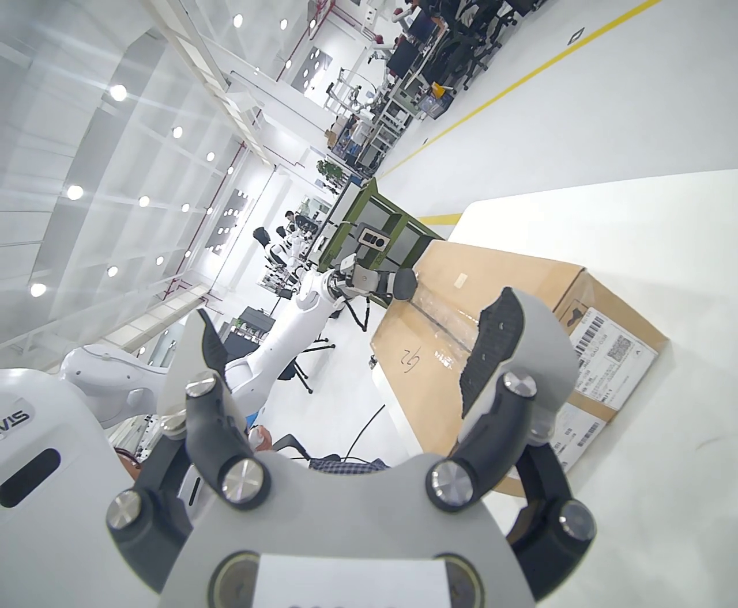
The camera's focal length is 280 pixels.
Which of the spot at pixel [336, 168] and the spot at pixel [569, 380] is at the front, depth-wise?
the spot at pixel [569, 380]
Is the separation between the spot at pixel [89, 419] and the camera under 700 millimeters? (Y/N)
Y
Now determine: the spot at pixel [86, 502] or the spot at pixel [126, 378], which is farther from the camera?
the spot at pixel [126, 378]
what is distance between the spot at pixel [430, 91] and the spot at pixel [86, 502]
roughly 4546 millimeters
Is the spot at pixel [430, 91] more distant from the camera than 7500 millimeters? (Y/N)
N
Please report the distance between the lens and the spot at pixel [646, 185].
roughly 361 millimeters
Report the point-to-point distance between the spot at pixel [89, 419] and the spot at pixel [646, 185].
roughly 818 millimeters
